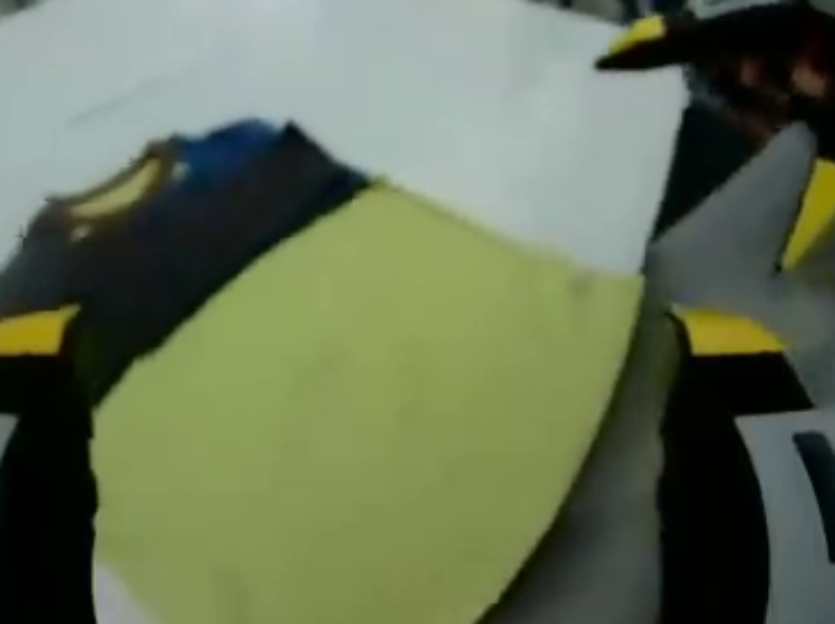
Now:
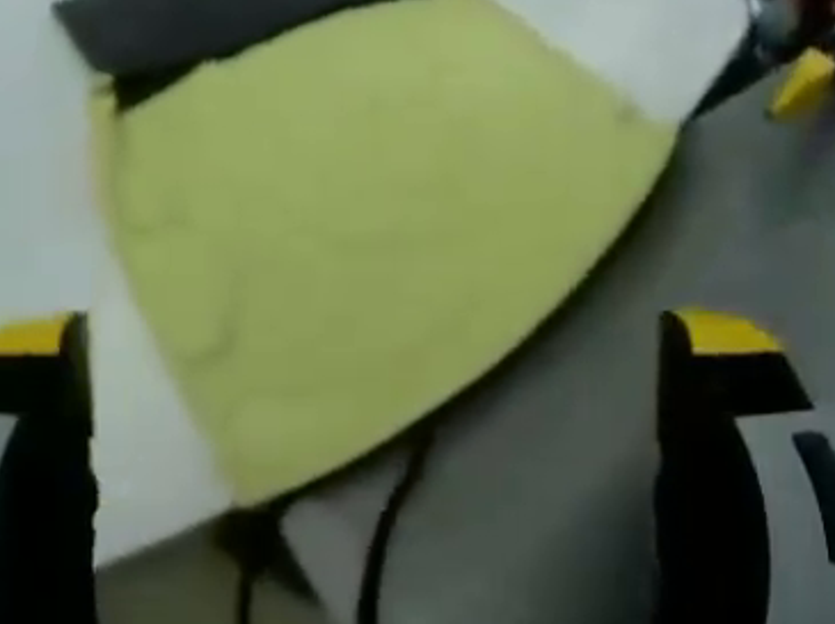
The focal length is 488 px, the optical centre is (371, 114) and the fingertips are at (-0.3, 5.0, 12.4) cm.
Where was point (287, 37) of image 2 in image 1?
[210, 307]
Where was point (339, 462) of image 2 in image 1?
out of view
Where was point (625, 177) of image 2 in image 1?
[596, 356]
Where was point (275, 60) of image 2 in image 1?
[206, 337]
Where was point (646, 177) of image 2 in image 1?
[618, 347]
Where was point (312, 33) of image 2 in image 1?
[235, 293]
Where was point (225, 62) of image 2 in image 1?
[154, 355]
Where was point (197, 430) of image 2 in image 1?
out of view
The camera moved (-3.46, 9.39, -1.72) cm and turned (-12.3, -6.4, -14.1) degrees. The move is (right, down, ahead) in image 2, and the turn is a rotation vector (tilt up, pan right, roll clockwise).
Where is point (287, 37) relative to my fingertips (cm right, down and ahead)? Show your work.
In image 1: (210, 307)
Lens distortion: too large to triangulate
Depth ≈ 34.8 cm
Right of the camera ≈ -6.1 cm
Down from the camera ≈ -5.6 cm
From the fingertips = (right, down, depth) - fingertips = (-6.1, -5.6, 34.8) - (-0.3, 5.0, 12.4) = (-5.8, -10.6, 22.4) cm
Would closing now pinch that exact spot? no
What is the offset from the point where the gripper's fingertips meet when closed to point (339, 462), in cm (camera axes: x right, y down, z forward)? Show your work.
In image 1: out of view, so can't triangulate
Depth ≈ 16.0 cm
Right of the camera ≈ -1.3 cm
Down from the camera ≈ 14.2 cm
From the fingertips = (right, down, depth) - fingertips = (-1.3, 14.2, 16.0) - (-0.3, 5.0, 12.4) = (-1.0, 9.2, 3.6) cm
Would closing now pinch that exact spot? no
